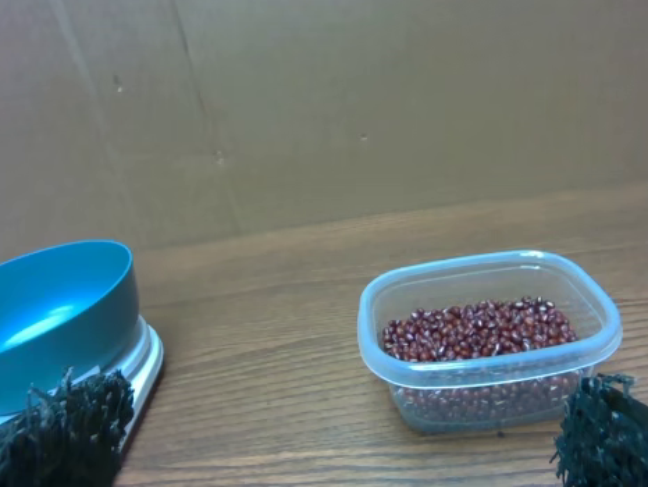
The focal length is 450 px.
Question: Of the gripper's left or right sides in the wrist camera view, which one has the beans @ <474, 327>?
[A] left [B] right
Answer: B

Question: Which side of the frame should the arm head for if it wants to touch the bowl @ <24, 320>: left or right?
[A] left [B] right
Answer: A

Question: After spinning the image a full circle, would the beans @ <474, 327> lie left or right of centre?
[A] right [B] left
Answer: A

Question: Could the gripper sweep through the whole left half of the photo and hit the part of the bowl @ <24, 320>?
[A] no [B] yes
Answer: B

